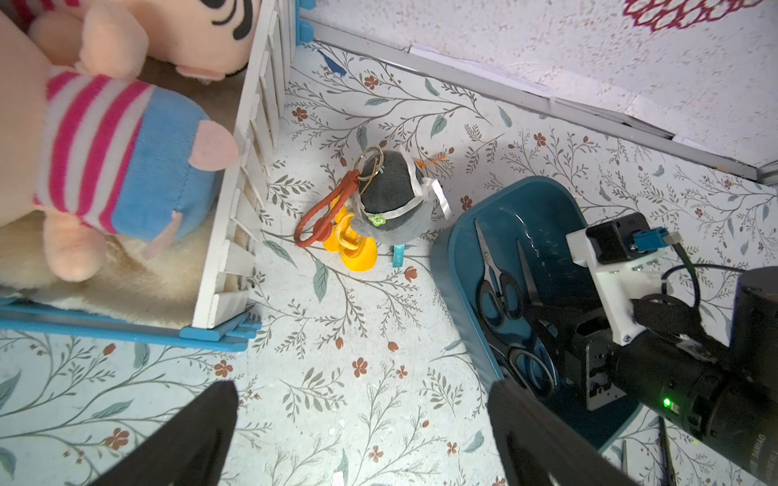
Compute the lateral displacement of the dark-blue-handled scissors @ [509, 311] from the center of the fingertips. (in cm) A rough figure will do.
From here, 16 centimetres right.

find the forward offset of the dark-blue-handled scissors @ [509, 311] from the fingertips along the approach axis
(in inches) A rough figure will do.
About 7 inches.

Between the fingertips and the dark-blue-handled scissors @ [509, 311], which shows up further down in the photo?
In the photo, the fingertips appear further down.

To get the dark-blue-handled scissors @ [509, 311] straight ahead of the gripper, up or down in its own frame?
Move the gripper down.

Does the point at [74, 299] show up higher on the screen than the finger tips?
Yes.

